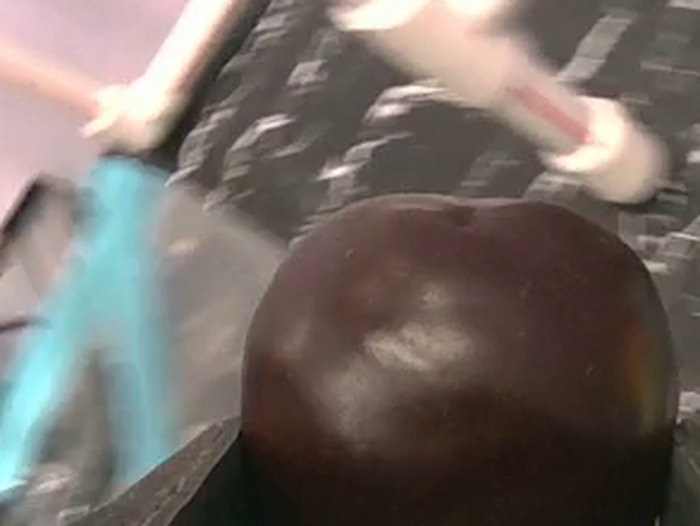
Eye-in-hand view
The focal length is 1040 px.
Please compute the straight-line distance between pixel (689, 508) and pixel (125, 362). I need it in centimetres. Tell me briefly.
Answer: ~16.3 centimetres
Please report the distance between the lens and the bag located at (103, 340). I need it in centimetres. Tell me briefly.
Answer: 25.7 centimetres.
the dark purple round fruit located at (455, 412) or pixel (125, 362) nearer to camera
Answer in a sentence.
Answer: It looks like the dark purple round fruit located at (455, 412) is nearer.
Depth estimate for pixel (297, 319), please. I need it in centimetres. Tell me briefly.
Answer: About 13.0 centimetres.
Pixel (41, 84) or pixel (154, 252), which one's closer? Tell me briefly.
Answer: Pixel (154, 252), I think.
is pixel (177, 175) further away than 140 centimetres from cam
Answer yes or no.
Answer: no
